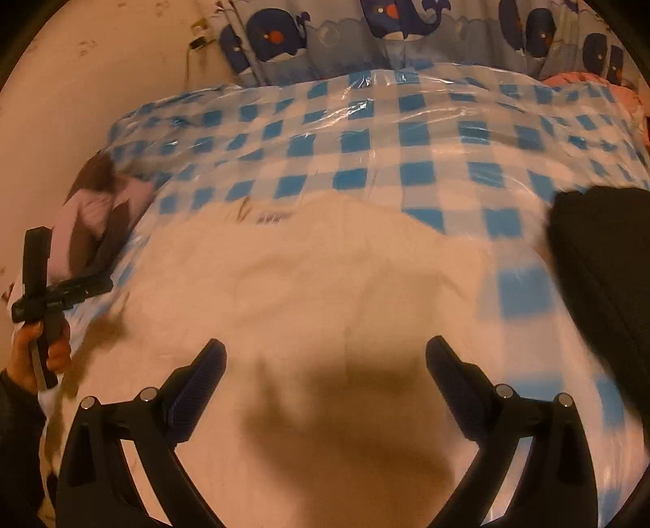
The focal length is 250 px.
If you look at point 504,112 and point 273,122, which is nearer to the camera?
point 504,112

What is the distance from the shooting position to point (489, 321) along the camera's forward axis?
0.195m

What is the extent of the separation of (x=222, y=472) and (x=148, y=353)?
7.60 inches

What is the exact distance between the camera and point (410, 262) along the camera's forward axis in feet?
0.866

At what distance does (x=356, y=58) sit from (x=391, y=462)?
38.03 inches

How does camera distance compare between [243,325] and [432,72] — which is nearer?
[243,325]

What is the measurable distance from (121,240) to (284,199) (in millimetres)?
435

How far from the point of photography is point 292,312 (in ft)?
0.858

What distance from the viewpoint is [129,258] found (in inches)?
17.47

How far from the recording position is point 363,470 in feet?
0.490

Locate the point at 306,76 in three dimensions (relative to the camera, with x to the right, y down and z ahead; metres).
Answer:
(-0.069, -0.696, 0.686)

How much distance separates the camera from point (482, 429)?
5.7 centimetres

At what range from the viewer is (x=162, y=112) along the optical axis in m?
0.547

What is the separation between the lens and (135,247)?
18.20 inches

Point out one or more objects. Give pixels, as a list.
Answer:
- black garment (601, 264)
- whale-print curtain (386, 36)

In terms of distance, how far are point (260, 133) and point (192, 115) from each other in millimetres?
254

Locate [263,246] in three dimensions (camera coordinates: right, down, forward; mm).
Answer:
(-87, -36, 344)

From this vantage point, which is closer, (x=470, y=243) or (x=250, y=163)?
(x=470, y=243)
